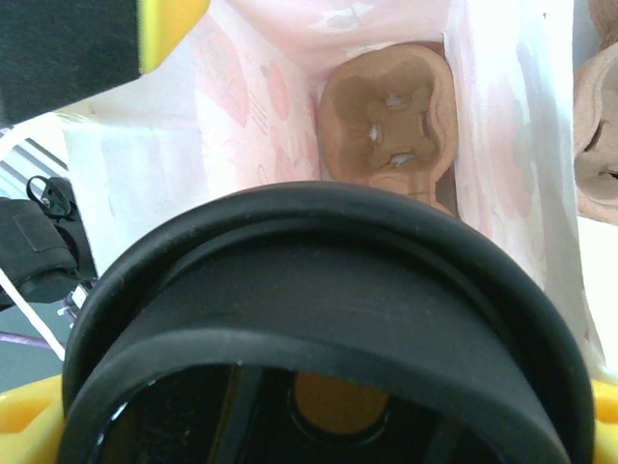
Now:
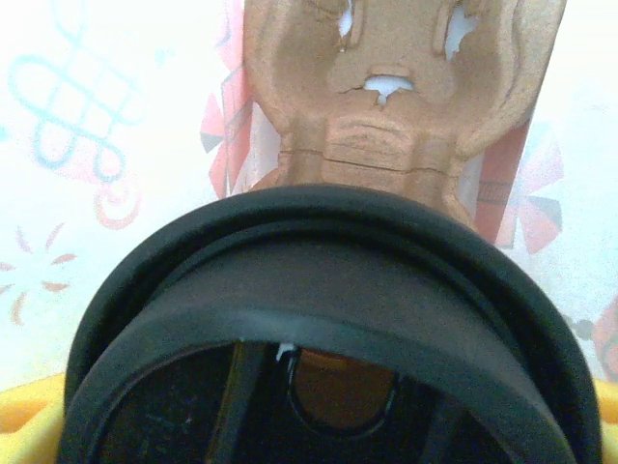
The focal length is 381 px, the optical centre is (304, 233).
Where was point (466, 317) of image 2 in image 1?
on the gripper
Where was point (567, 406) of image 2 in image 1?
on the gripper
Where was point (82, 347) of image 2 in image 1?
on the gripper
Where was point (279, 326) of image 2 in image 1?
moved
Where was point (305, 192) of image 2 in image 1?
moved
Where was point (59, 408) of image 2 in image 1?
on the gripper
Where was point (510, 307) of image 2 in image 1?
on the gripper
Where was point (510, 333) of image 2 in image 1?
on the gripper
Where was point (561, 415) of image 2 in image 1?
on the gripper
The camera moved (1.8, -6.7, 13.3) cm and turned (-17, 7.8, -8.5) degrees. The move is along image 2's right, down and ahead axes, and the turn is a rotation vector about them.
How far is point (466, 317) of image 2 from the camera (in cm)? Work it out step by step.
Same point in image 1: it moves with the camera, so can't triangulate
Depth ~ 5.6 cm
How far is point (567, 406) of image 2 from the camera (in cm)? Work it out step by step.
Same point in image 1: it moves with the camera, so can't triangulate
Depth ~ 6.5 cm
